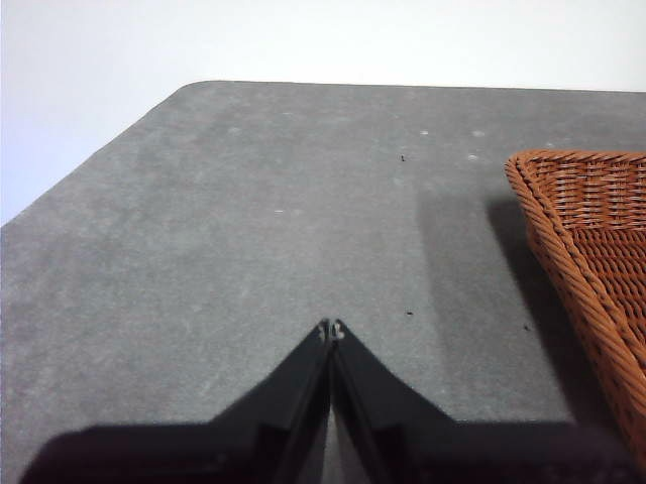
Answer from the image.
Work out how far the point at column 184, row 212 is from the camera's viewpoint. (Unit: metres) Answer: 0.399 m from the camera.
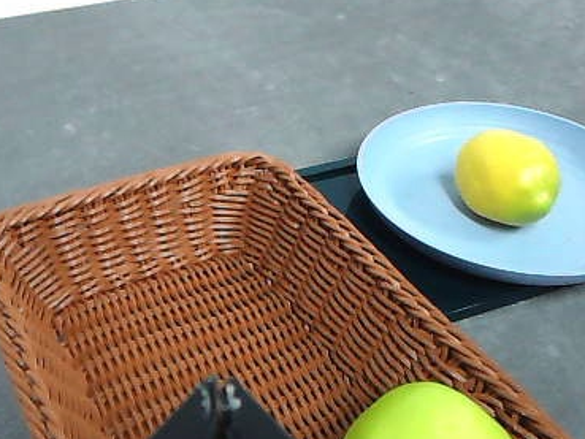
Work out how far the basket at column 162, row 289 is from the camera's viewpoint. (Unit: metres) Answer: 0.418 m from the camera.
